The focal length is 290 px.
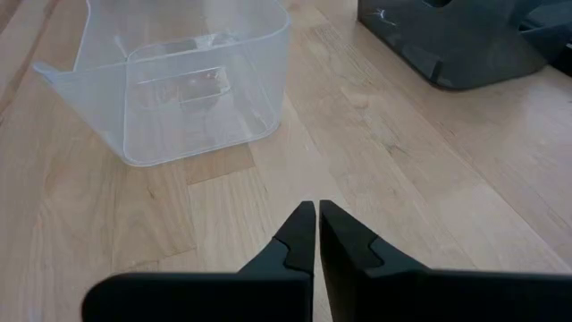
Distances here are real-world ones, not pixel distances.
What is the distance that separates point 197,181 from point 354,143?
0.115 meters

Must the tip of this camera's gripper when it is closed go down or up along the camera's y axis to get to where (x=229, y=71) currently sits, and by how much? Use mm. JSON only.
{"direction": "up", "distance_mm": 71}

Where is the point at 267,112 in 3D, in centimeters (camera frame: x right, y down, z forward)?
(-1.4, -3.5, 20.5)

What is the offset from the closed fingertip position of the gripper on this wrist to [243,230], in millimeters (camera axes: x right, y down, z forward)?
(-36, 22, 62)

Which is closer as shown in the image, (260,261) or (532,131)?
(260,261)

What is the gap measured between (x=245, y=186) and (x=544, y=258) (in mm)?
176

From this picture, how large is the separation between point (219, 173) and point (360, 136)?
0.108 metres

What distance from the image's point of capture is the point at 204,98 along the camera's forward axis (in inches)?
7.11

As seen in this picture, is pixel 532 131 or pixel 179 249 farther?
pixel 532 131

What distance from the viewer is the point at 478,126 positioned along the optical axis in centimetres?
22.4

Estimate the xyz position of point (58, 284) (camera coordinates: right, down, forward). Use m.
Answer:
(-0.121, 0.065, 0.152)

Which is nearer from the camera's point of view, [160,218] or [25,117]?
[160,218]

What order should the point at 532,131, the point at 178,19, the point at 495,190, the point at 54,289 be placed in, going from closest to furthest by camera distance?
the point at 54,289, the point at 495,190, the point at 532,131, the point at 178,19

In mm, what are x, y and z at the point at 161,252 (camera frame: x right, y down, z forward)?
(-71, 51, 163)

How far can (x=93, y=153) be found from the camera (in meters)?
0.213

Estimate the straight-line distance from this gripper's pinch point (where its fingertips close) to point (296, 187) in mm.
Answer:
81

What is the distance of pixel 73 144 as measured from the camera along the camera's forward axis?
0.721ft

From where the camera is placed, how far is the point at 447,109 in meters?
0.238

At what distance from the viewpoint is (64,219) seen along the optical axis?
0.177 metres

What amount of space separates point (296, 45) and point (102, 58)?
18.3 cm

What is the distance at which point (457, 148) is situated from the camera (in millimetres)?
209

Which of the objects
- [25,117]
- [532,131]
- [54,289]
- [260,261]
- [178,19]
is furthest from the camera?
[178,19]

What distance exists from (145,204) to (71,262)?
4.8 cm

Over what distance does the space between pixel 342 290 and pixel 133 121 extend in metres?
0.161

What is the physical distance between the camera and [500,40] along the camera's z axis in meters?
0.215

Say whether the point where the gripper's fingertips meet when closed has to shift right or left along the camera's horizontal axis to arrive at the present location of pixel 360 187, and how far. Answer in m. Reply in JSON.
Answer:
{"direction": "right", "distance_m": 0.038}

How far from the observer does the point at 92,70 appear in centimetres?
14.2
